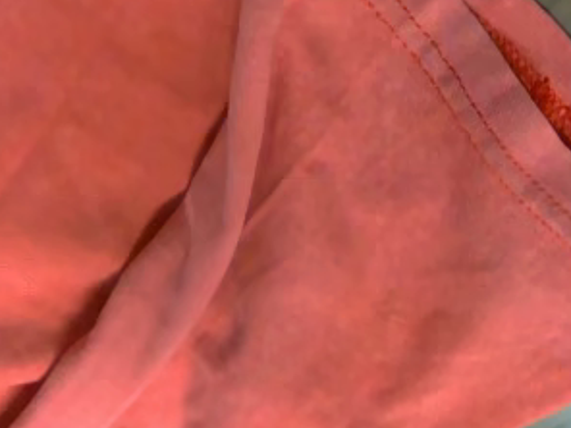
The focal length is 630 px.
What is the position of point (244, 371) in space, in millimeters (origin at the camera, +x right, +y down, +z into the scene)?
(-14, 52, 212)

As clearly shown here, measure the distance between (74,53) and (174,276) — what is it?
0.249 feet

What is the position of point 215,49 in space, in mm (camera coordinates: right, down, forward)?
(-20, -47, 176)

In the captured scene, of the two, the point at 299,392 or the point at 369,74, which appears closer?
the point at 369,74

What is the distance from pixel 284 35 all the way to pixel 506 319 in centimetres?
10.3

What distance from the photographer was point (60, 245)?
0.215 m

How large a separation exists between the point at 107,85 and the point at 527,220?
0.415 feet

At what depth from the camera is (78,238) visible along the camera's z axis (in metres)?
0.212

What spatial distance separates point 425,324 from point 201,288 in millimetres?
70

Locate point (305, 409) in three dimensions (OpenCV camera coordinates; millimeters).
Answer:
(7, 65, 214)

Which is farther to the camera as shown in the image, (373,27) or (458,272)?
(458,272)

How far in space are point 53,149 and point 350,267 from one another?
101mm

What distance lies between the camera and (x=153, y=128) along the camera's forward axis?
18.9 centimetres

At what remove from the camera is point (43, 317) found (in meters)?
0.230

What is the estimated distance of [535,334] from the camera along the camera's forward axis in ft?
0.610

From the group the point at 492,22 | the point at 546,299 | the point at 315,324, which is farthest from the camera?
the point at 315,324

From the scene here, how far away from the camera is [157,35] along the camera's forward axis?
6.92 inches

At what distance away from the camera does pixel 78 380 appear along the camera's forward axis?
0.226 metres

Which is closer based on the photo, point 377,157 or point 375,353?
point 377,157

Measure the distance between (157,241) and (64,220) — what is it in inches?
1.33

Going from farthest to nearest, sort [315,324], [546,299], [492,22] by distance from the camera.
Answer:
[315,324] → [546,299] → [492,22]

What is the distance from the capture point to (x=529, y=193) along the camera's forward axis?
0.166 m

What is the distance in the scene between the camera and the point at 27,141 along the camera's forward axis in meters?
0.199
